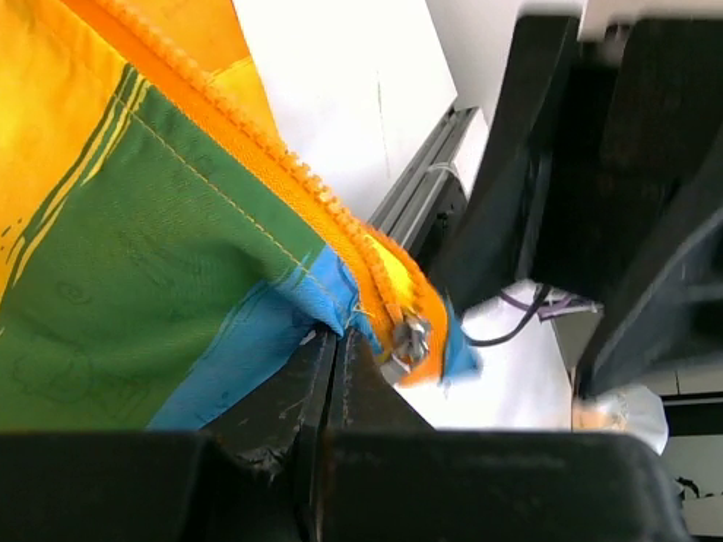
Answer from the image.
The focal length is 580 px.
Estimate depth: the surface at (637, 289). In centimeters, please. around 14.5cm
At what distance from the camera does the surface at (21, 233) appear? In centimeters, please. around 16.7cm
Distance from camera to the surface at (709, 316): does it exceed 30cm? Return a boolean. false
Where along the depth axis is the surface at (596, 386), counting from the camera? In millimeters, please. around 139mm
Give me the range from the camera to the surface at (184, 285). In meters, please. around 0.152m
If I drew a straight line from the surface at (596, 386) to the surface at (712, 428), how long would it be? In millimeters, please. around 3643mm
